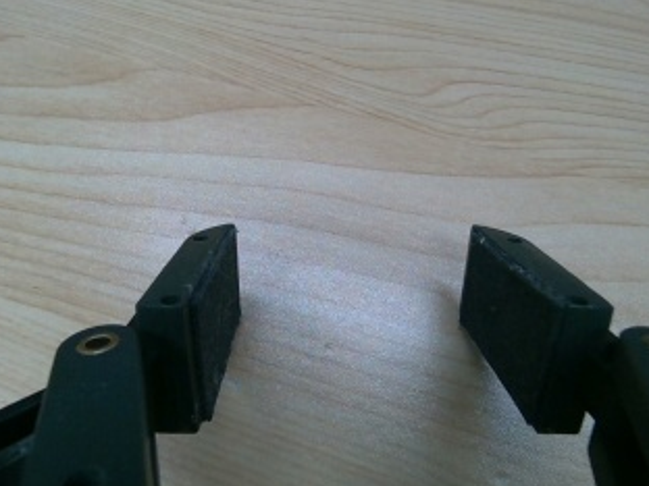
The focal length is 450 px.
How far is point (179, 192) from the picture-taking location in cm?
12.9

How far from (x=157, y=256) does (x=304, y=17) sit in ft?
0.345

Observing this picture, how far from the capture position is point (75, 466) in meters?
0.044

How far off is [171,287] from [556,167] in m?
0.118

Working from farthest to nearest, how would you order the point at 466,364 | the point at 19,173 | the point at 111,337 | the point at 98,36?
the point at 98,36, the point at 19,173, the point at 466,364, the point at 111,337

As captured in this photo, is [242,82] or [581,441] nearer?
[581,441]

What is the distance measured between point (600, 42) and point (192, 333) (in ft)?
0.571

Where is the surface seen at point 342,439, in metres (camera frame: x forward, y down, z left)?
(0.099, 0.043, -0.004)

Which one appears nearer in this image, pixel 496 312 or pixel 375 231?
pixel 496 312

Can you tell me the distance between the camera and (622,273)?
12.0cm

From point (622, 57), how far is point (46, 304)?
0.198m

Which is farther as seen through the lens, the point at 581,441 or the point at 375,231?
the point at 375,231

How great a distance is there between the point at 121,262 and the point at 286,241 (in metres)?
0.044

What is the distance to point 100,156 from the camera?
0.134 meters

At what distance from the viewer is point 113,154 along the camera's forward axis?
134 millimetres

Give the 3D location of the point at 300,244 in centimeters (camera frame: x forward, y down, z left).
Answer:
(12.2, 0.0, 0.6)

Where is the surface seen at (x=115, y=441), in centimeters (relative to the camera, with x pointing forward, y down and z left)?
(4.7, 2.1, 2.2)

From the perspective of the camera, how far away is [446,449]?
99 mm

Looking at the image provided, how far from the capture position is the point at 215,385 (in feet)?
0.254

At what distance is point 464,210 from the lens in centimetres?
12.8

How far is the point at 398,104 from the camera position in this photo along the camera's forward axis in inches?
5.74

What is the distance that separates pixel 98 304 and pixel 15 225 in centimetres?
3.6

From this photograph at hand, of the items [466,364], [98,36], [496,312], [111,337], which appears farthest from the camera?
[98,36]
